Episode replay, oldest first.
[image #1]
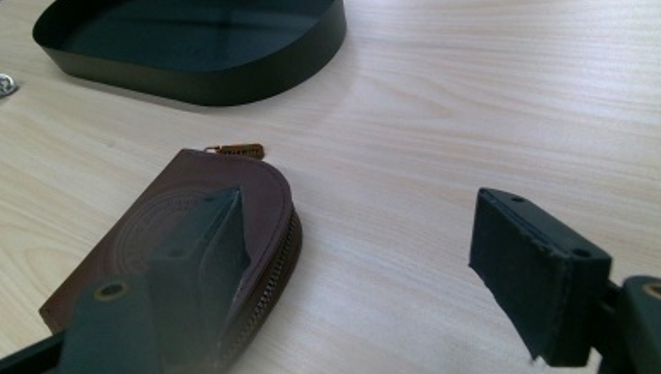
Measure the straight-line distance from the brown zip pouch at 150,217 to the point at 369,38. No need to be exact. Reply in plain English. Somewhere around 0.19m.
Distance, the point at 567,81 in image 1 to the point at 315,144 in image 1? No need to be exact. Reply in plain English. Around 0.15m, point to point.
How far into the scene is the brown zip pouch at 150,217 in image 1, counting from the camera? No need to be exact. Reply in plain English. That's 0.17m.
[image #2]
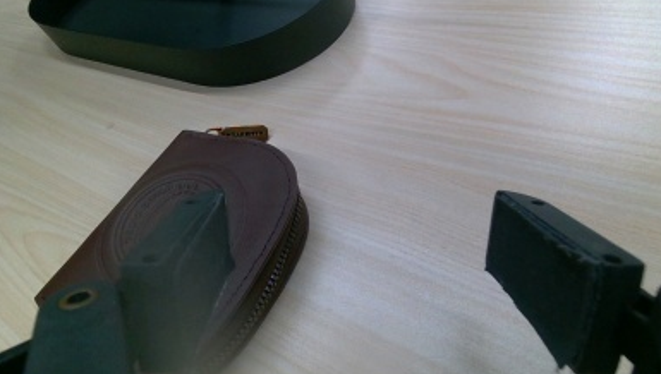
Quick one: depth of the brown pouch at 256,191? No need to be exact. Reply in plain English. Estimated at 0.15m.
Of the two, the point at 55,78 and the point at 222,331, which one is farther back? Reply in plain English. I think the point at 55,78.
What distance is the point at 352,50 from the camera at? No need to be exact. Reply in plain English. About 0.24m from the camera.
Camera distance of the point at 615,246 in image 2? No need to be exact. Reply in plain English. Maybe 0.07m.
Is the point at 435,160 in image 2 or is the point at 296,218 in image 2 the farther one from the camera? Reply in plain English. The point at 435,160 in image 2 is the more distant one.
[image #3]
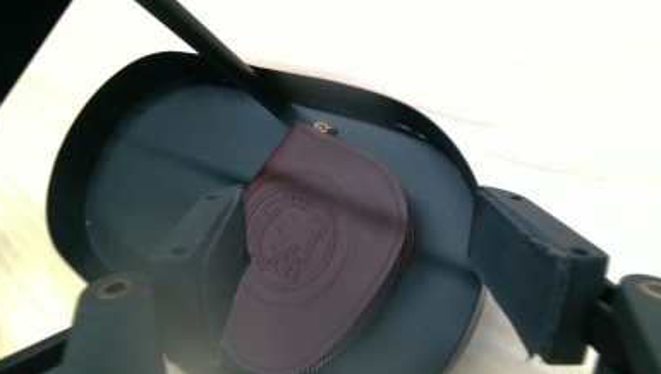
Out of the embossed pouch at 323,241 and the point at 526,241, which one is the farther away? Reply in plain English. The embossed pouch at 323,241 is further away.
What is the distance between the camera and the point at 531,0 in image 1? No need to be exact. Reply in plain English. Estimated at 0.26m.
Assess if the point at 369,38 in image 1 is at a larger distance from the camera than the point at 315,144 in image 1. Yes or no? yes
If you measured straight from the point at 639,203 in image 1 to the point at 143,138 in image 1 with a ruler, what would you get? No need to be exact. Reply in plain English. Roughly 0.28m.
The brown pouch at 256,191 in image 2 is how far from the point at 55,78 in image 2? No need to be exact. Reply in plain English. Looks like 0.25m.
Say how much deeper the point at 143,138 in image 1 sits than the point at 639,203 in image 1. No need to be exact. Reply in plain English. I'd say 0.09m.
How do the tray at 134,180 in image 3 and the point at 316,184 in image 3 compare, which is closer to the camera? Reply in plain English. Should be the point at 316,184 in image 3.
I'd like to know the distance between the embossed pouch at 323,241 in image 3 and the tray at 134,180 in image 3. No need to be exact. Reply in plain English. Roughly 0.18m.
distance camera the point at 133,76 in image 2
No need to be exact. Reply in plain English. About 0.27m from the camera.
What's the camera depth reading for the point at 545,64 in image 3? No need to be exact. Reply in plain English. The camera is 0.18m from the point at 545,64 in image 3.
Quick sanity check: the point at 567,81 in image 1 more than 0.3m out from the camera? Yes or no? no
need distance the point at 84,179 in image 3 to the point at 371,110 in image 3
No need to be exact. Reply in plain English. Around 0.23m.
